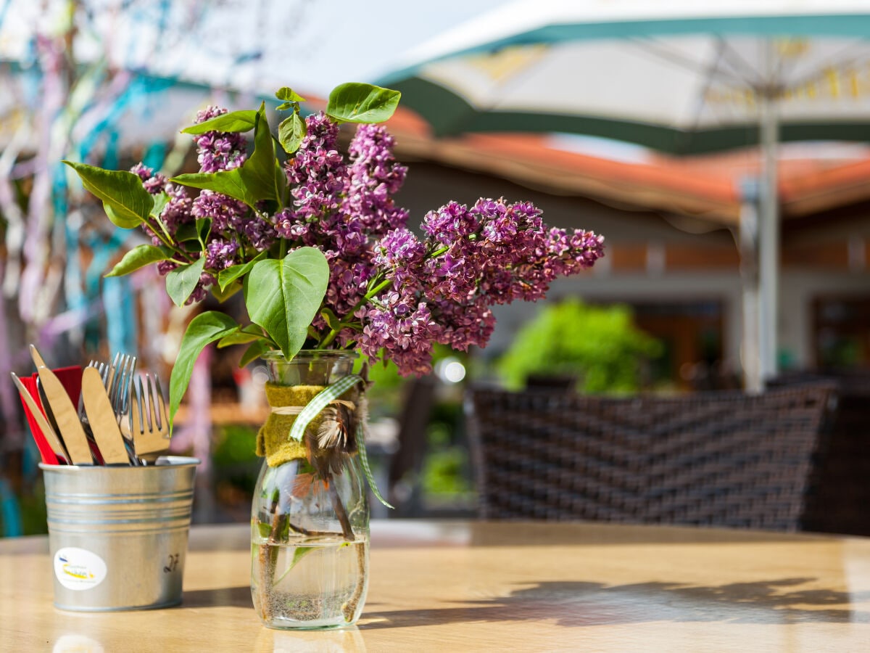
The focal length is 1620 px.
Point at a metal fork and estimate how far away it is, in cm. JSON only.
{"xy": [148, 419], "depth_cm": 130.2}
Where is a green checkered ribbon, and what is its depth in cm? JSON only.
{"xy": [322, 404], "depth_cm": 117.2}
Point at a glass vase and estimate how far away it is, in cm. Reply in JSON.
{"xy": [310, 502], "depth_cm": 117.7}
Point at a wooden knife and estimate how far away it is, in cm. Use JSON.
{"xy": [65, 418], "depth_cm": 126.5}
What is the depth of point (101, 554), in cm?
124.8
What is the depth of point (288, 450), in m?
1.185
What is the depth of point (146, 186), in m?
1.238
